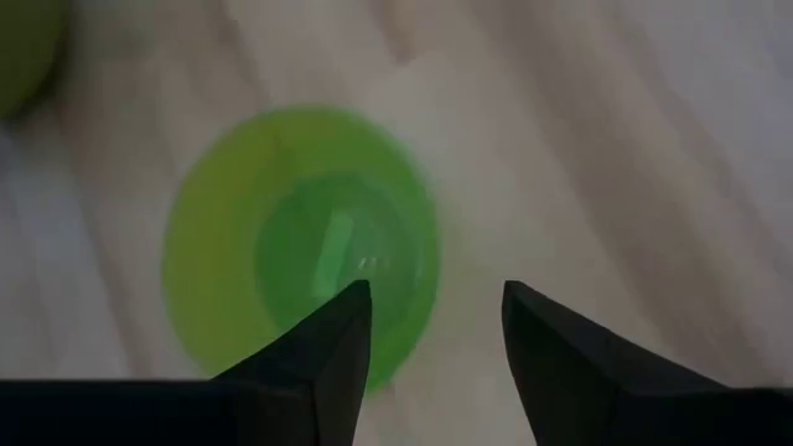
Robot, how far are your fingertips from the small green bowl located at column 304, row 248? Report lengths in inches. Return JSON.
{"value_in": 4.2}

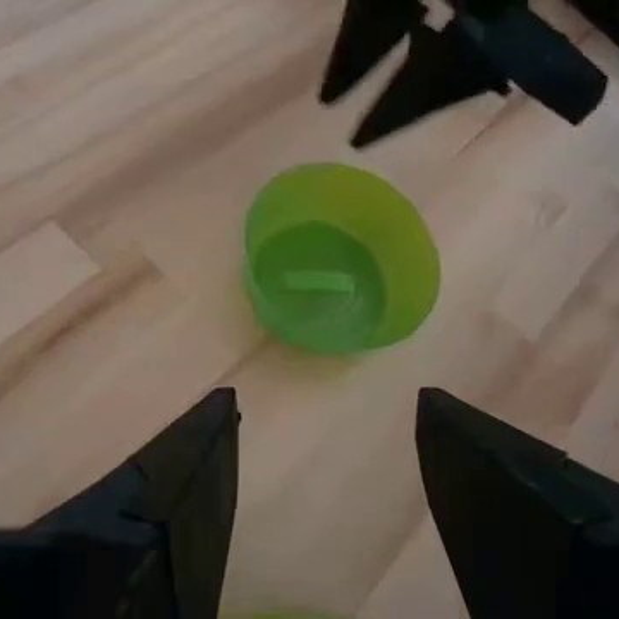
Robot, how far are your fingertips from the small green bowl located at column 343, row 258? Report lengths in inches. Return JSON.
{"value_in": 10.6}

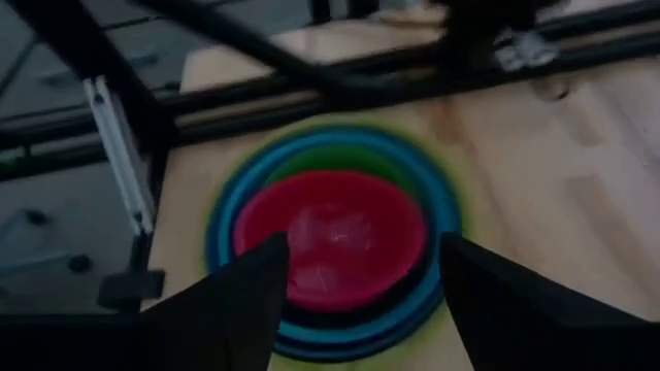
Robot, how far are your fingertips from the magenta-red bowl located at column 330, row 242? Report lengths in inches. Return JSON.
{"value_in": 4.5}

